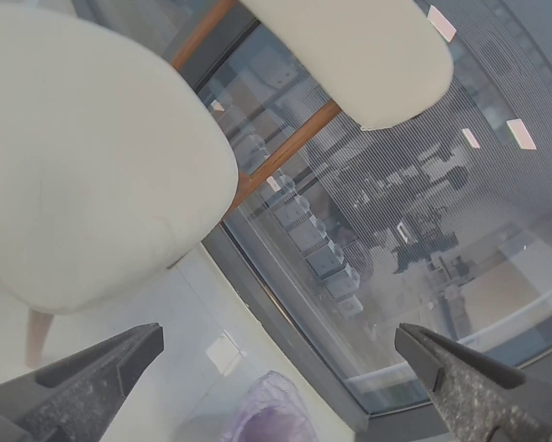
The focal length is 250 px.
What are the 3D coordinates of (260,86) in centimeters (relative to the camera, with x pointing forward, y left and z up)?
(68.3, 4.5, 39.3)

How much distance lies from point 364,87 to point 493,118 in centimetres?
50.8

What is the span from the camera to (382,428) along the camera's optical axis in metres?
0.767

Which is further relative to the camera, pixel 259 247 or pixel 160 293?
pixel 259 247

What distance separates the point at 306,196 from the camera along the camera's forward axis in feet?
2.427

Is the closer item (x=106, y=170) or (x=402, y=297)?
(x=106, y=170)

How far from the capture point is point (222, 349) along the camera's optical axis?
68.0cm

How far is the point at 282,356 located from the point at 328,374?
210 millimetres

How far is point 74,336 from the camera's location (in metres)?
0.421

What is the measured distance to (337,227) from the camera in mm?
732

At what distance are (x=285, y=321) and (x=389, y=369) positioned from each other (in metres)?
0.421

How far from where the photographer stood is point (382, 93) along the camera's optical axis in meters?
0.259

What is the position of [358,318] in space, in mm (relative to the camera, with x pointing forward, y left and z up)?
(789, -272, -324)

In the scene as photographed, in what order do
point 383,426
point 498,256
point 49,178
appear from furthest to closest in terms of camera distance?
point 383,426 > point 498,256 > point 49,178

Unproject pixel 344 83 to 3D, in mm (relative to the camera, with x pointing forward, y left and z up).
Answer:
(277, -85, 167)

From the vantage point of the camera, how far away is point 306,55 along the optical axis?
28.9 cm

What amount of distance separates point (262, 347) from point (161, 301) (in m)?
0.370

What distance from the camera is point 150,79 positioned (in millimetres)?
322

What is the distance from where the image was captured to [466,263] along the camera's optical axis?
24.17 inches

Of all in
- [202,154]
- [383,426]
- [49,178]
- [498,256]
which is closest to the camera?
[49,178]

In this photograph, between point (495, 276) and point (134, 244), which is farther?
point (495, 276)

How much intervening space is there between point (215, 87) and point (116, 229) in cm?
70.6

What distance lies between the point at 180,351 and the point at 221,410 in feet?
0.629
